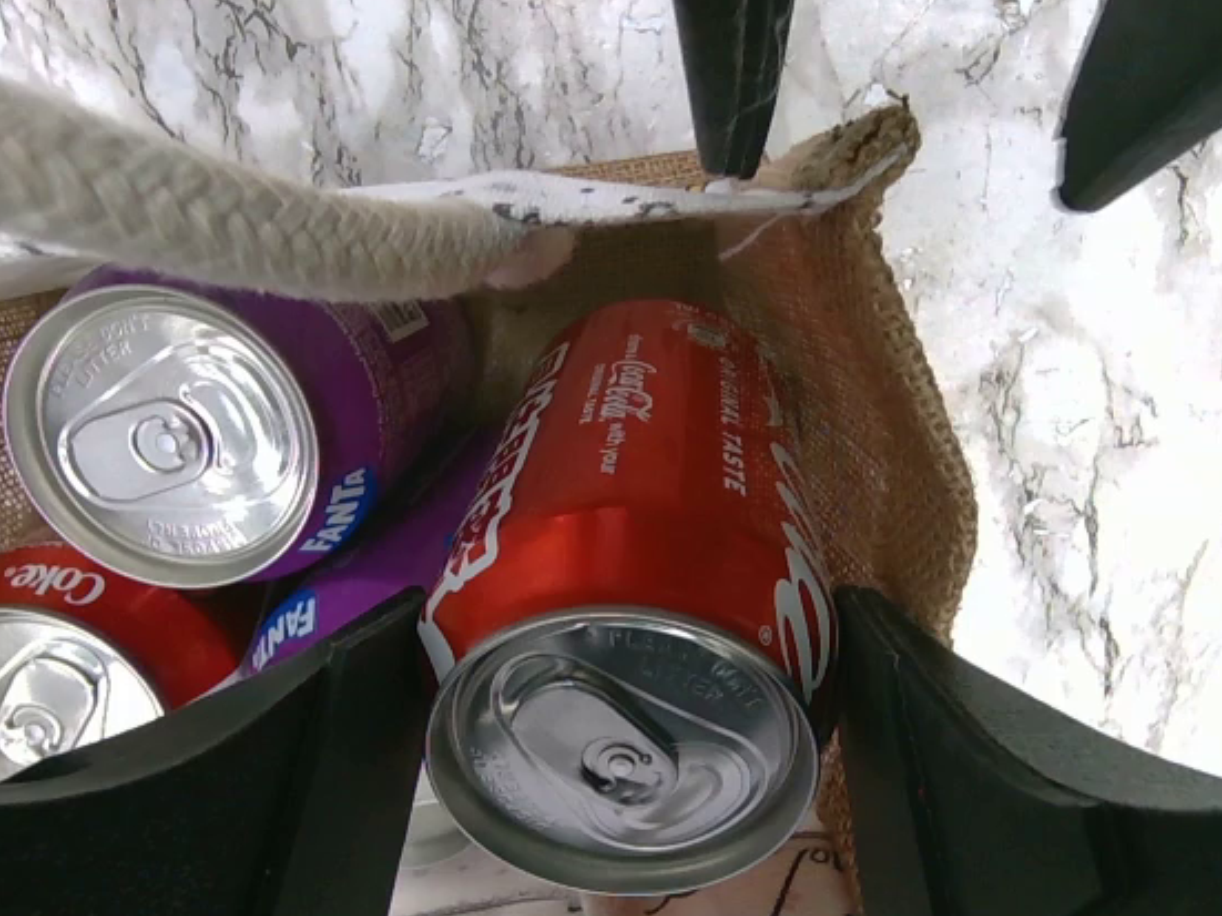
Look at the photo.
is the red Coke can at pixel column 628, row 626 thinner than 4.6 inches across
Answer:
yes
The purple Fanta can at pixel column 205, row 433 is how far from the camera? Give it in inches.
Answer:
5.8
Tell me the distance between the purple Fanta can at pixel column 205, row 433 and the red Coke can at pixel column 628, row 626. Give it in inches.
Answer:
3.5
